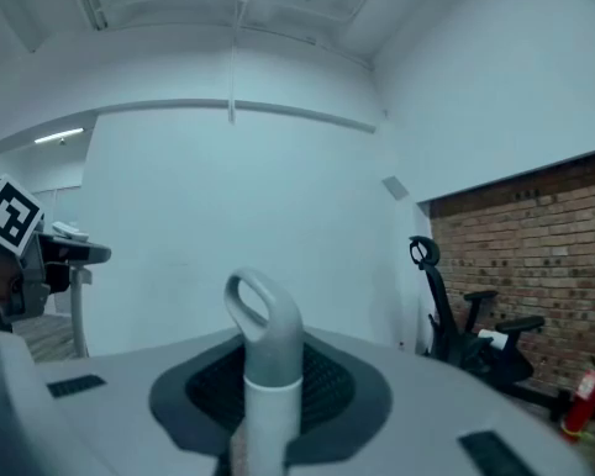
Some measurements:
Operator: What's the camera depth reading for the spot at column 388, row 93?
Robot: 1.40 meters
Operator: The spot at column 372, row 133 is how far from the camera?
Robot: 1.50 meters
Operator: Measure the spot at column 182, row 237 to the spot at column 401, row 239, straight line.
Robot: 1.61 meters
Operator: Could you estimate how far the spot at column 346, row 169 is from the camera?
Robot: 1.36 meters
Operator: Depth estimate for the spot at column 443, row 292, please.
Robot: 0.71 meters
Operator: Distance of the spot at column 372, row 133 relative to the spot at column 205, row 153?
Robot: 1.40 meters
